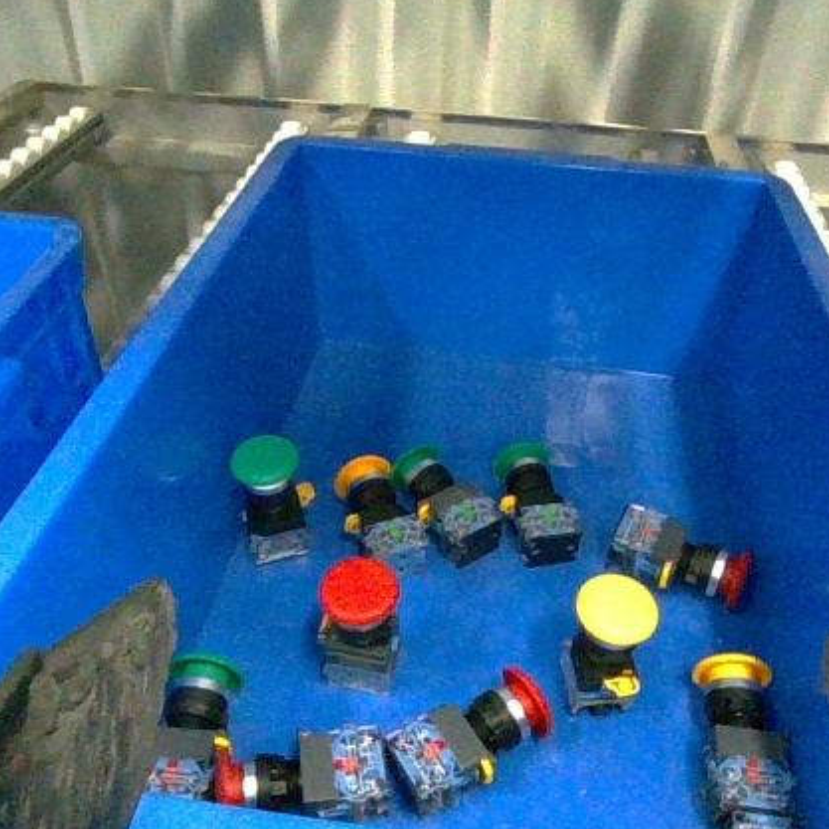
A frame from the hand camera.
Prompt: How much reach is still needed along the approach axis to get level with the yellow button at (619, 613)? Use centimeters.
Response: 22.3 centimeters in the pointing direction.

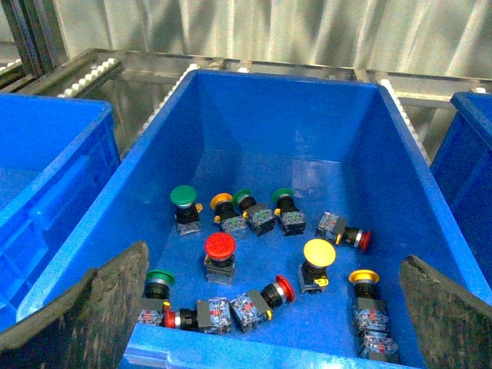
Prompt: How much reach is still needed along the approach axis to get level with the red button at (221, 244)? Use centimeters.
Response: 23.1 centimeters in the pointing direction.

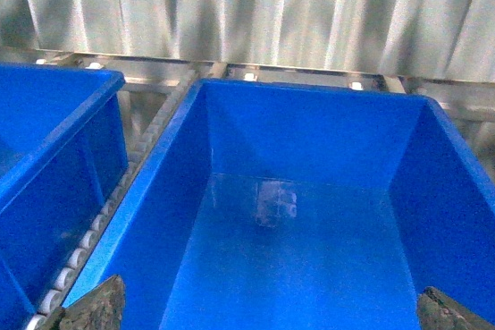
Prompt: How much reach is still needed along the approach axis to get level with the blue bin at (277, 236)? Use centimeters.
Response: 37.8 centimeters in the pointing direction.

